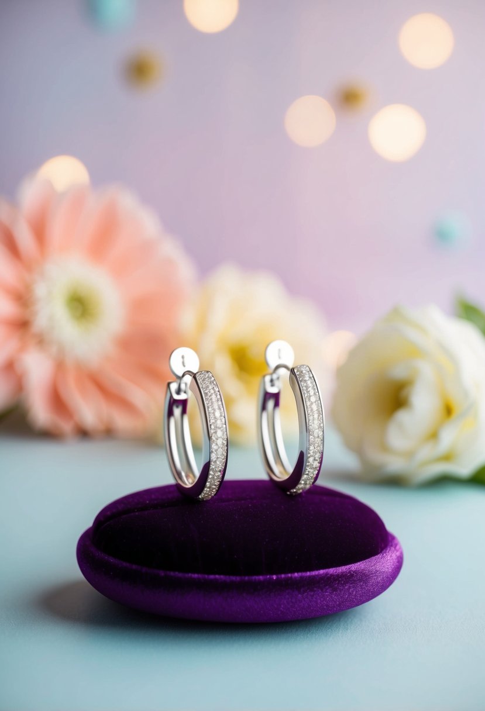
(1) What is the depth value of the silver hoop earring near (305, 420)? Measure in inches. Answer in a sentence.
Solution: The distance between the lens and the silver hoop earring near (305, 420) is 9.2 inches.
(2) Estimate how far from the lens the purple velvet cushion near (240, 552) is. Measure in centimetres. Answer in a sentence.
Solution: From the lens, the purple velvet cushion near (240, 552) is about 20.6 centimetres away.
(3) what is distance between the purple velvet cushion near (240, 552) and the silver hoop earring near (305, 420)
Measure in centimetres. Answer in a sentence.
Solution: distance from the purple velvet cushion near (240, 552) to the silver hoop earring near (305, 420) is roughly 3.7 centimetres
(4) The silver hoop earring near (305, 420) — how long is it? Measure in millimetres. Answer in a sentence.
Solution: The estimate for the length of the silver hoop earring near (305, 420) is 31 millimetres.
